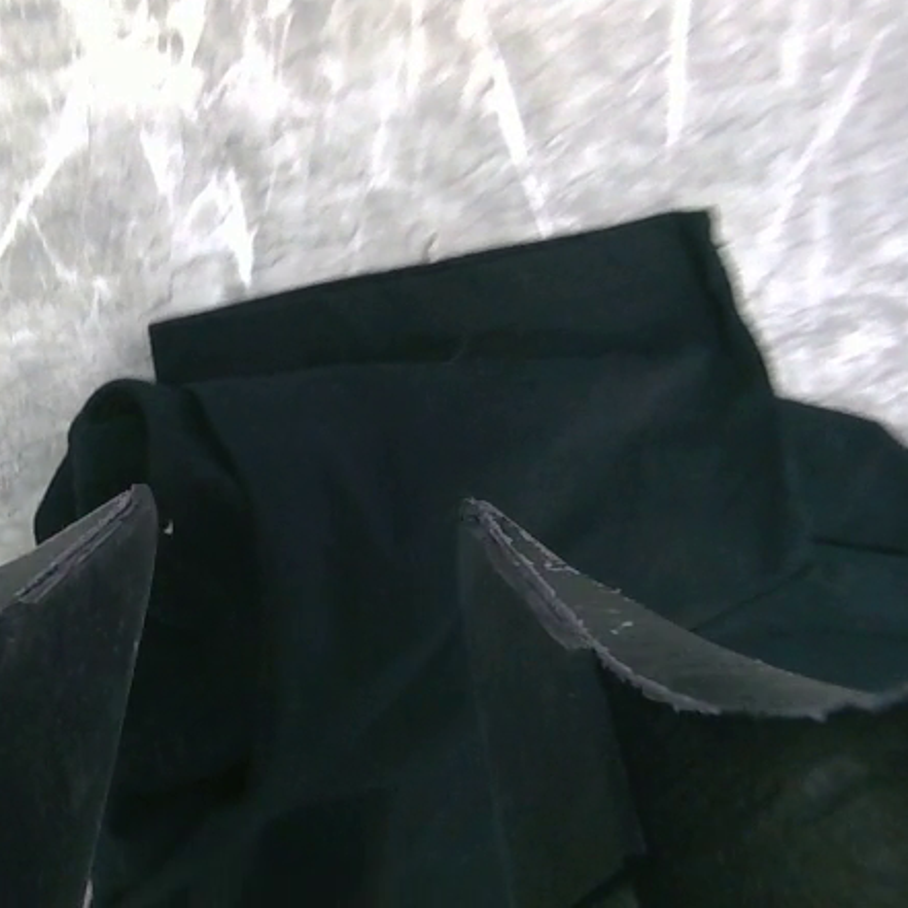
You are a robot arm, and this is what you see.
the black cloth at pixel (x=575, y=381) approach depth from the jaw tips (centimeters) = 9.1
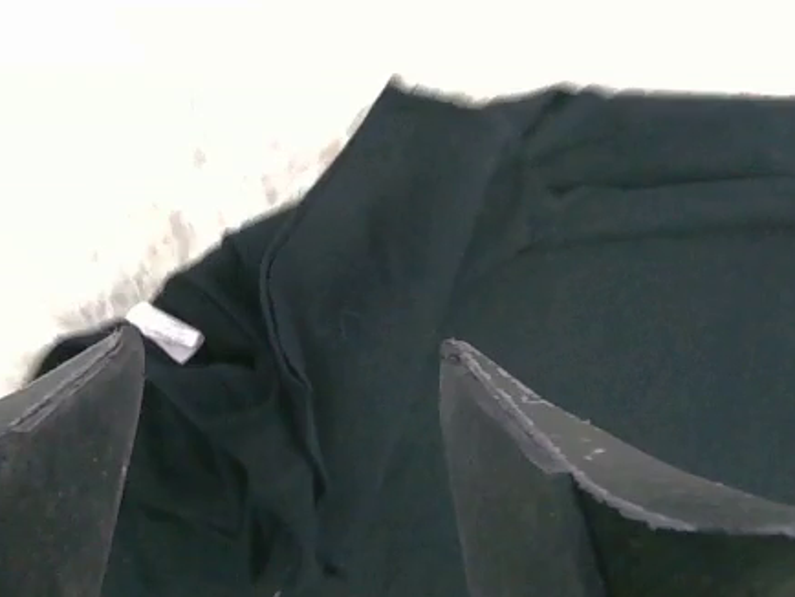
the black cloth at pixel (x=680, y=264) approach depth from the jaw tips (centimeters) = 17.9
